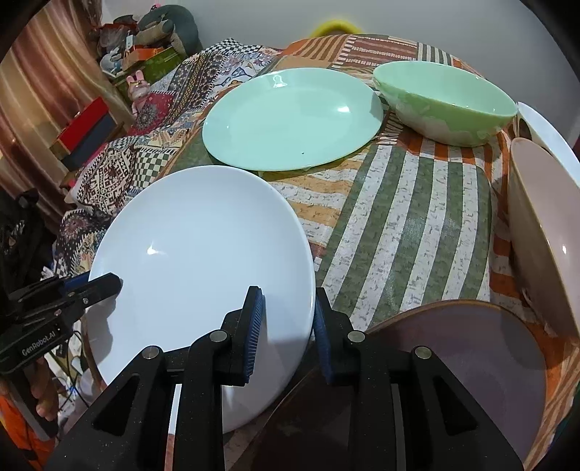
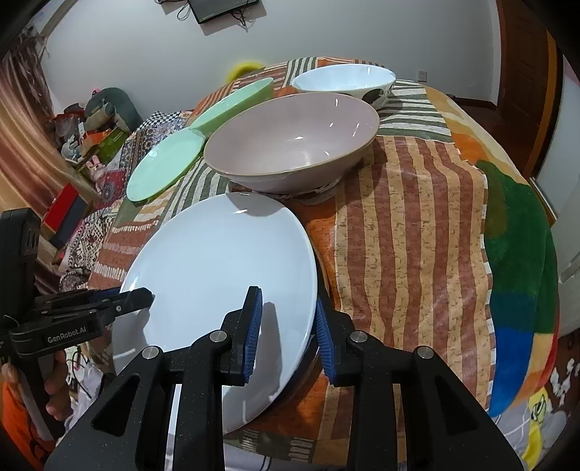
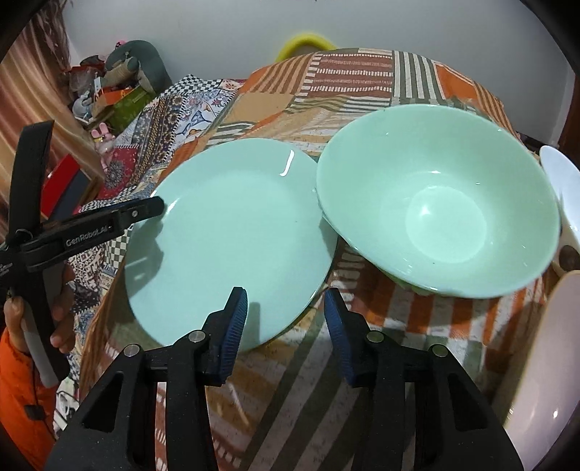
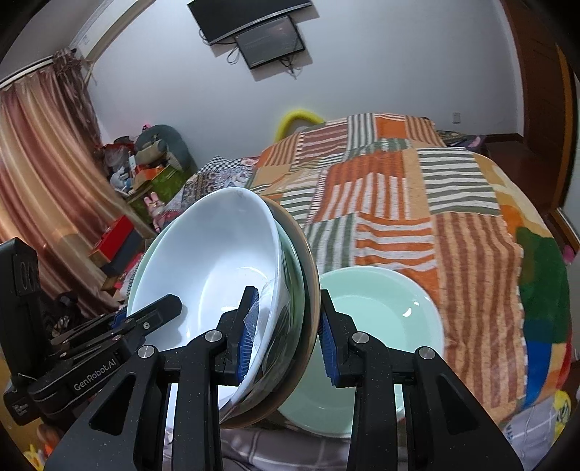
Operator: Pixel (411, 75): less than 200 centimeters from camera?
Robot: Yes.
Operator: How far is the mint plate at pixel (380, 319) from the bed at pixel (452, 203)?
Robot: Estimated: 21.1 centimeters.
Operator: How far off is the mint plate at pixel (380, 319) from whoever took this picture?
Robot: Depth: 20.8 centimeters.
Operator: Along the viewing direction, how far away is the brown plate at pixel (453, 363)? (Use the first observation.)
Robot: Around 7.7 centimeters.
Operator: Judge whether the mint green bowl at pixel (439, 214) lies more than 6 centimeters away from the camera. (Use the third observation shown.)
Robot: Yes.
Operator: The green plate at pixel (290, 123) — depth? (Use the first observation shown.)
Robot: Close to 19.7 centimeters.
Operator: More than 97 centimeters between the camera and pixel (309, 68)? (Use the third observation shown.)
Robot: No.
